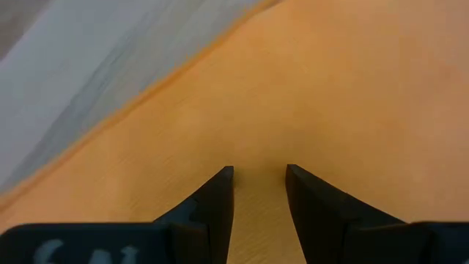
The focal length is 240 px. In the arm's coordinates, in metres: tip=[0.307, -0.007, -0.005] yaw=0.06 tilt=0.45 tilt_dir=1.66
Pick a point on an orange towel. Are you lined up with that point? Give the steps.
Orange towel: pixel (327, 91)
Spot straight below the gripper: (257, 175)
Error right in the picture ≈ 0.036 m
Error up in the picture ≈ 0.041 m
Picture right, in the arm's axes = (cos(yaw), sin(yaw)) = (cos(0.06), sin(0.06)) = (0.998, 0.060)
Picture up, in the arm's axes = (-sin(yaw), cos(yaw)) = (-0.060, 0.998)
Move = error right × picture right + error up × picture up = 0.036 × (0.998, 0.060) + 0.041 × (-0.060, 0.998) = (0.033, 0.043) m
Goal = tip + move = (0.307, -0.007) + (0.033, 0.043) = (0.340, 0.036) m
Length of the move = √(0.033² + 0.043²) = 0.054 m
Lined up (within 0.02 m)? 0.054 ≥ 0.02, so no
